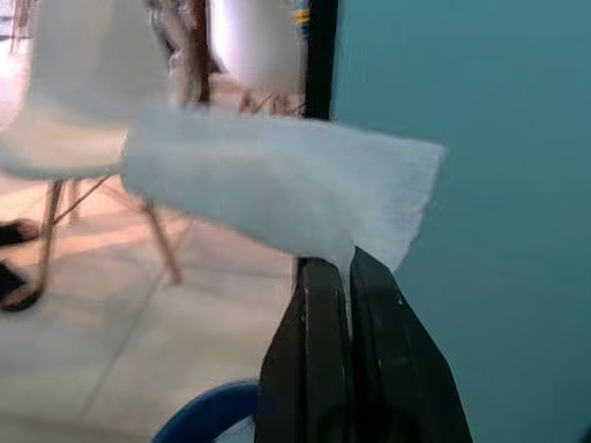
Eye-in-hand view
**What is the maximum extent of the thin white tissue sheet at column 272, row 179 (metres)? Answer in a sentence.**
The overall length of the thin white tissue sheet at column 272, row 179 works out to 0.087 metres.

